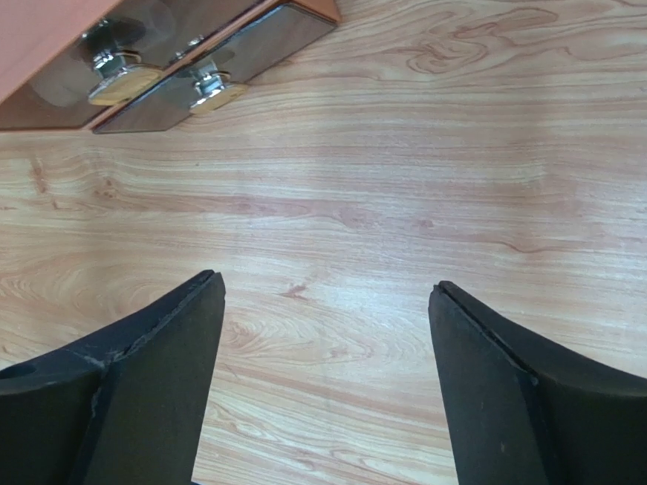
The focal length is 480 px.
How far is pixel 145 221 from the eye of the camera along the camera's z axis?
40.2 cm

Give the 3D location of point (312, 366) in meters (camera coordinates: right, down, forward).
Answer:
(-0.008, 0.094, 0.362)

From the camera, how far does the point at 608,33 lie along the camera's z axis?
0.24 meters

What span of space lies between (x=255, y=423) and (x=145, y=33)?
308 mm

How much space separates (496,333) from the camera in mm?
98

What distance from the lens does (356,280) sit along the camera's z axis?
331mm

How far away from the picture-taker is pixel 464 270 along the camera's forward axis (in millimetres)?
297

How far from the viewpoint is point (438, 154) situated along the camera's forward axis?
289mm

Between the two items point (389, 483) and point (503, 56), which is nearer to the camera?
point (503, 56)

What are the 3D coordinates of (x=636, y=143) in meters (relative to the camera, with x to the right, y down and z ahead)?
(0.162, -0.051, 0.245)

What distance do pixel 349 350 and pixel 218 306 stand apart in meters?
0.21

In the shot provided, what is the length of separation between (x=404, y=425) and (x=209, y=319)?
0.24 metres

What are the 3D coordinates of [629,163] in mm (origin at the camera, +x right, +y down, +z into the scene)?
(161, -41, 248)

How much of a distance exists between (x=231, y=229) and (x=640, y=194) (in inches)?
10.45

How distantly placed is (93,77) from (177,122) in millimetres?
127

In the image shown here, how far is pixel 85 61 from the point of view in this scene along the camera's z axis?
0.722ft

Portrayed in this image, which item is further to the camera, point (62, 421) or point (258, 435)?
point (258, 435)

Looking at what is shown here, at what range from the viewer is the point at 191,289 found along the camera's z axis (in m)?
0.13

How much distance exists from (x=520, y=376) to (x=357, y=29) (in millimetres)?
264

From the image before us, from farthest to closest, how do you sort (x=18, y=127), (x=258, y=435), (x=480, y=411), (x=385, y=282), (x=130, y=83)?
(x=258, y=435), (x=385, y=282), (x=18, y=127), (x=130, y=83), (x=480, y=411)

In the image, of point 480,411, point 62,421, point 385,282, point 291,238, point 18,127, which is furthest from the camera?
point 291,238

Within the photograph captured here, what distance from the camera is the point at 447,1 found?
0.878 feet

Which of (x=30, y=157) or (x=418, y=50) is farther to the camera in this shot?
(x=30, y=157)
